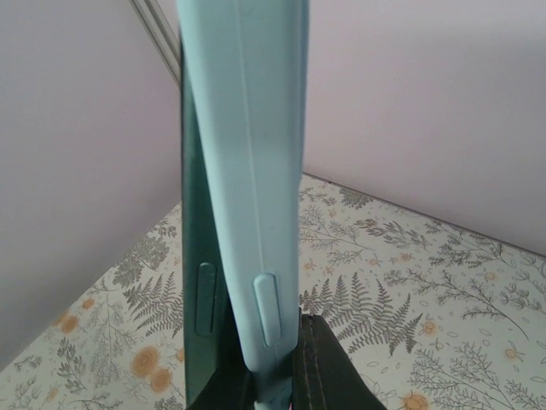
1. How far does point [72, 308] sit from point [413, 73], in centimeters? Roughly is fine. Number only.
60
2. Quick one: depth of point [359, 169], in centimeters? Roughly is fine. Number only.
54
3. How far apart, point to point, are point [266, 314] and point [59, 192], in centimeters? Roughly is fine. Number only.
64
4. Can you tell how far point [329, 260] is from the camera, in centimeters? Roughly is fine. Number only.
50
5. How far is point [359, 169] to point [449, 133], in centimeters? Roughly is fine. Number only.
17
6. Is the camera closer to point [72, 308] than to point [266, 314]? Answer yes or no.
No.
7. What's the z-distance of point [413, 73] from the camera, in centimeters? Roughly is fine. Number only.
36
